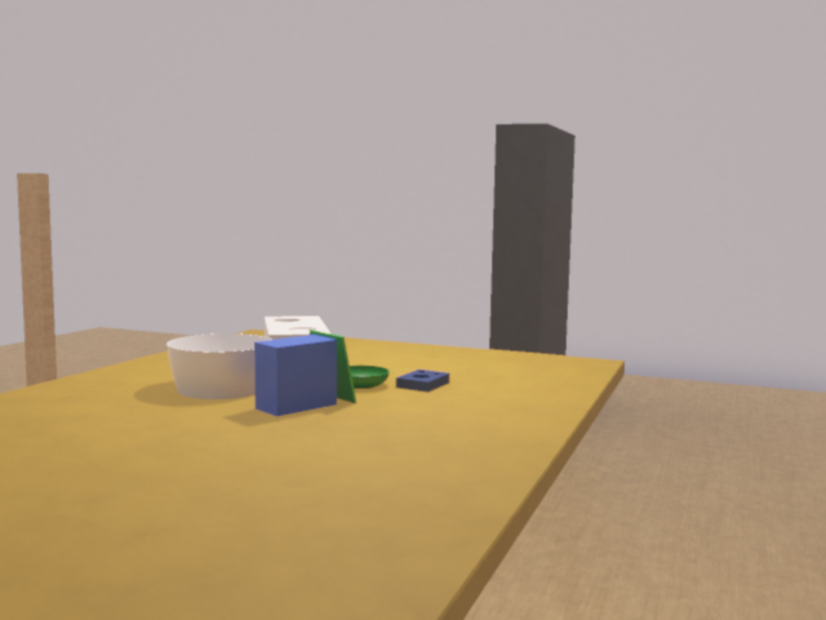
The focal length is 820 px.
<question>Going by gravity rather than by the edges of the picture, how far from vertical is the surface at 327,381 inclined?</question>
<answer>0 deg</answer>
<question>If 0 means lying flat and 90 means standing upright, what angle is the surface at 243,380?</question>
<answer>77 deg</answer>
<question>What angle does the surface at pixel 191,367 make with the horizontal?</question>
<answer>81 deg</answer>
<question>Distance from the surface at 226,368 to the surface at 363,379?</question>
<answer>20.3 cm</answer>
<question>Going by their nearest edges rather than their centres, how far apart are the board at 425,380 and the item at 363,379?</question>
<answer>1.2 cm</answer>
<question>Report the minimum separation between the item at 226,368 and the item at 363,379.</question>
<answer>9.6 cm</answer>
